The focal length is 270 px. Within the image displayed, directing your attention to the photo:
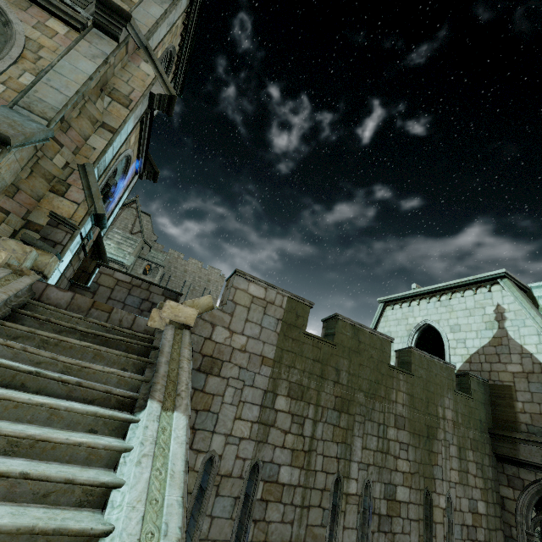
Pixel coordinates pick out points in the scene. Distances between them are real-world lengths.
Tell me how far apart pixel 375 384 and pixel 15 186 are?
992cm

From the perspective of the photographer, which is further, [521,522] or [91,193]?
[521,522]

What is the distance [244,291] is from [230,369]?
5.84 feet

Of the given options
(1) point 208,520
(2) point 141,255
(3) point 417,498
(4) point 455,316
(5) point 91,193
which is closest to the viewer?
(1) point 208,520

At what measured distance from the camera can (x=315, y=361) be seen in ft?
22.8

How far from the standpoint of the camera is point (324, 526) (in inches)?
232

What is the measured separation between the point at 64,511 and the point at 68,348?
2.19 meters

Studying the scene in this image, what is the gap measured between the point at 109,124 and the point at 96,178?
1.50 metres

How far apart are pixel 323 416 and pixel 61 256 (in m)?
7.10

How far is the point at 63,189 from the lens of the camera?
6.43 metres

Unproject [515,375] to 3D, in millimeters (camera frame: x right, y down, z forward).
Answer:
(8832, 3781, 9797)

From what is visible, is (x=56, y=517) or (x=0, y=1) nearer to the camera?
(x=56, y=517)

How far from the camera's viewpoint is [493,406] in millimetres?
9992

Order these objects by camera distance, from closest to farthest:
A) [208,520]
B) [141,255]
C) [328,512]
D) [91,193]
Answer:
[208,520] < [328,512] < [91,193] < [141,255]

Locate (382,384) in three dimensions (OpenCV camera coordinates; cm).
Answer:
(322, 326, 782)

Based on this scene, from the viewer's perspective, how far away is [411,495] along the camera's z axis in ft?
23.7

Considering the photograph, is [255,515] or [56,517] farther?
[255,515]

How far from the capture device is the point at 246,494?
18.2 ft

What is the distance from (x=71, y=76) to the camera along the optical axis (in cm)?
655

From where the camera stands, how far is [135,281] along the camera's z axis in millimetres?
8664

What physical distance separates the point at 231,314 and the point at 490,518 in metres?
10.4

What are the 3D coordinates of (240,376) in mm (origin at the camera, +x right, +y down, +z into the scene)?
(-657, 2304, 5922)

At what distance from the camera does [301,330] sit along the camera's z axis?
7.00 metres
